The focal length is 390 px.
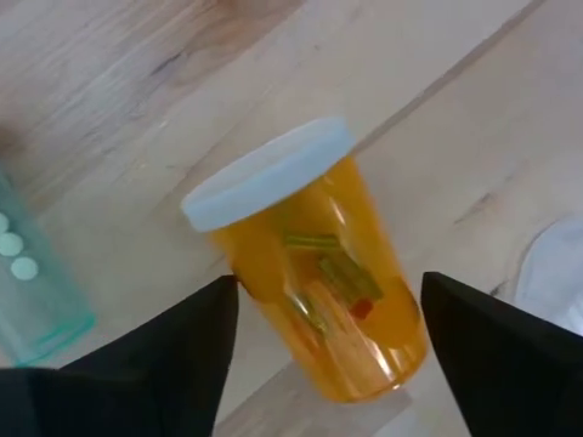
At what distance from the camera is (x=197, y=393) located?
75 mm

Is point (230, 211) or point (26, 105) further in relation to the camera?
point (26, 105)

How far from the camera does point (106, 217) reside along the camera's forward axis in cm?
11.6

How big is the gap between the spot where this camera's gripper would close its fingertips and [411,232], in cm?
4.4

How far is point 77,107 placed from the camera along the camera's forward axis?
0.110 metres

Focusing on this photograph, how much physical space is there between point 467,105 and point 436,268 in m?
0.057

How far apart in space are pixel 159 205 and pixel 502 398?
98mm

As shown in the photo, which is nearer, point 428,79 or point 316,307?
point 316,307

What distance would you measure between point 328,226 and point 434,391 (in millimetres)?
99

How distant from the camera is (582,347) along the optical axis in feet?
0.208

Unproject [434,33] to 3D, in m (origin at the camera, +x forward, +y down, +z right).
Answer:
(0.127, -0.060, 0.046)

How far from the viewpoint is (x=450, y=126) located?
0.133 metres

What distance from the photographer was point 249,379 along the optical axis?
13.2 cm

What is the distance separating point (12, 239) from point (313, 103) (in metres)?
0.095

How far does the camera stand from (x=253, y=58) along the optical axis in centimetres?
11.7

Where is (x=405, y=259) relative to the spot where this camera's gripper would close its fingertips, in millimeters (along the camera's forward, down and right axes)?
(28, -6, 29)

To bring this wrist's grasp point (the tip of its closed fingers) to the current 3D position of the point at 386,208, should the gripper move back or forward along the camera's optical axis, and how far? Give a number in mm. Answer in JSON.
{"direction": "forward", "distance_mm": 23}

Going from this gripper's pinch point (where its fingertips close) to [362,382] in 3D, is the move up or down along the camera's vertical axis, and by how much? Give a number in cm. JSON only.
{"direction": "down", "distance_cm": 2.2}

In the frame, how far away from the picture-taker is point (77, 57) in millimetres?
108

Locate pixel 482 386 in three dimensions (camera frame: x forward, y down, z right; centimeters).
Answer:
(7.7, 3.3, 3.8)

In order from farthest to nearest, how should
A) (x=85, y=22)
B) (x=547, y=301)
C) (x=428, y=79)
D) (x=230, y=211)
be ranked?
(x=547, y=301) > (x=428, y=79) > (x=85, y=22) > (x=230, y=211)

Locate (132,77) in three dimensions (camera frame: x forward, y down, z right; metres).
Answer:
(0.112, -0.040, -0.045)

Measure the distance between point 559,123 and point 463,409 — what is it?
11.2 centimetres

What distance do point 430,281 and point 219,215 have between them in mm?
56

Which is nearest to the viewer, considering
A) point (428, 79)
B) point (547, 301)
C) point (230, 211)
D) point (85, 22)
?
point (230, 211)

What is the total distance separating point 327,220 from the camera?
88 millimetres

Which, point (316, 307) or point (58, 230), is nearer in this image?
point (316, 307)
